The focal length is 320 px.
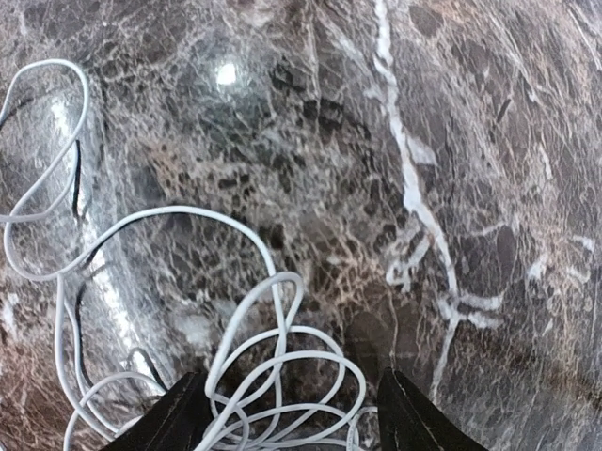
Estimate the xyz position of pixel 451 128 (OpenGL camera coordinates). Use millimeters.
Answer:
(59, 36, -106)

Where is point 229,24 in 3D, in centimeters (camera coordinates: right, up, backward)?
(-2.2, 7.2, -9.8)

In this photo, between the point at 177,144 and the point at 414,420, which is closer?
the point at 414,420

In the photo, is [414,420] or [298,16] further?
[298,16]

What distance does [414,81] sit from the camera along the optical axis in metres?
0.10

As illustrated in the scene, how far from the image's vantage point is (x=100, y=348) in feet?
0.30

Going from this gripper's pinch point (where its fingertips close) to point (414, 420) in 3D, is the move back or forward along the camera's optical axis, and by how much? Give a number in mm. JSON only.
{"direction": "back", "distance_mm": 26}

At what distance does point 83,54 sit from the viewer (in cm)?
9.2

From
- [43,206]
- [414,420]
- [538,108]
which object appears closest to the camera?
[414,420]

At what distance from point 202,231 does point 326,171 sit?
0.04m

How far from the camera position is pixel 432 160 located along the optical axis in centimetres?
10.5

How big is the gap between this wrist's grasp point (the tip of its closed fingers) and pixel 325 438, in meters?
0.03

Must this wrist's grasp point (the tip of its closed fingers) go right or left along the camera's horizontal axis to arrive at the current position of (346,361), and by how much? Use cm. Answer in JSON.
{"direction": "right", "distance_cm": 1.8}

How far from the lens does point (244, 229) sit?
98mm

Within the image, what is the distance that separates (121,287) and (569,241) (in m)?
0.19

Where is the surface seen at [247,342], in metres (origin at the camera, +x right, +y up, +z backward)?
(-0.014, -0.037, -0.098)

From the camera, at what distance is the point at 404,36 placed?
0.343 ft

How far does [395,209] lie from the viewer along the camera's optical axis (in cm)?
10.3

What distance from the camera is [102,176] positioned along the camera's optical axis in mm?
94

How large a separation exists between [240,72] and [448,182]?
8.1cm

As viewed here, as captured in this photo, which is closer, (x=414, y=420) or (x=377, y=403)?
(x=414, y=420)

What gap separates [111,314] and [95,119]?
67 millimetres

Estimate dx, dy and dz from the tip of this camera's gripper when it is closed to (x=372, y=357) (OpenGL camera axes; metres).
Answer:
(0.027, 0.007, -0.008)

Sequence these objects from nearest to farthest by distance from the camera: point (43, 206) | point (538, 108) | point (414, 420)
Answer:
point (414, 420)
point (43, 206)
point (538, 108)

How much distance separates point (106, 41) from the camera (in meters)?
0.09

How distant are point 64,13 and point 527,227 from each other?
0.21 meters

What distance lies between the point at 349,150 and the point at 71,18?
125 mm
